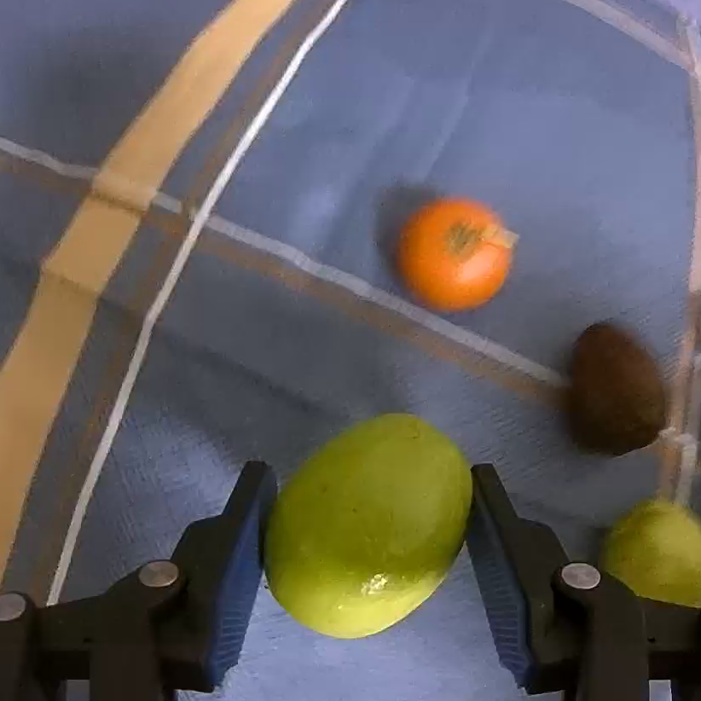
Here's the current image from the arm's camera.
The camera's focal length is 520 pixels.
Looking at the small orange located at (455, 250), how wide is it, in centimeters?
3.4 centimeters.

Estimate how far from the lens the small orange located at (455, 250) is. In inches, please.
5.8 inches.

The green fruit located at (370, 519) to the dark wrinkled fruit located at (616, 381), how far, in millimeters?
93 millimeters.

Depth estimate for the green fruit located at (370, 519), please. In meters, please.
0.094 meters.

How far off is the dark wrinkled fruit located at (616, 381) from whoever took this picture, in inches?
5.7 inches.

